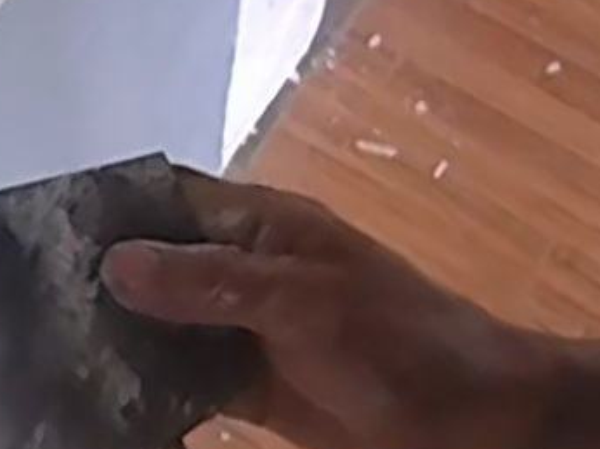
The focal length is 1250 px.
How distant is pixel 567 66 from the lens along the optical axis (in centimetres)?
220.3

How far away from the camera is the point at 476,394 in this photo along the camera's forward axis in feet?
1.185

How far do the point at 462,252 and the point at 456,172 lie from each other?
0.151 metres

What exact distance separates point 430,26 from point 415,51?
2.10 inches

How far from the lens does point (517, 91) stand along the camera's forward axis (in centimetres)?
218.1

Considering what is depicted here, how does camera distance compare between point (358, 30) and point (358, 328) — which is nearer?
point (358, 328)

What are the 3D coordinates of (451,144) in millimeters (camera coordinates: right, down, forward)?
(252, -132, 2123)

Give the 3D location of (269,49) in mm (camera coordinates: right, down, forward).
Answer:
(-45, -256, 1857)

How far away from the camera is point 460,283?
6.612ft

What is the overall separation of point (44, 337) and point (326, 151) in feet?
5.620

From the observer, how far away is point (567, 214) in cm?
209.6

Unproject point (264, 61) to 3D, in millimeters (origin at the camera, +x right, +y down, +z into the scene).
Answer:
(-53, -241, 1875)

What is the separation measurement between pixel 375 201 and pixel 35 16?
93.5cm

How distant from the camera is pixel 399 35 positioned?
2168mm

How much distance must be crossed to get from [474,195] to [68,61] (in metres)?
1.055

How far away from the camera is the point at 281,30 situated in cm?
185.7

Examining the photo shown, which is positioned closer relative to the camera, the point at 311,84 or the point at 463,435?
the point at 463,435

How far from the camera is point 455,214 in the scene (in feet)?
6.702

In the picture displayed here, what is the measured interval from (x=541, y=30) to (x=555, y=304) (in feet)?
1.651

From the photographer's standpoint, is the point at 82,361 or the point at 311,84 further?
the point at 311,84

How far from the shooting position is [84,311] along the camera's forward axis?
356mm
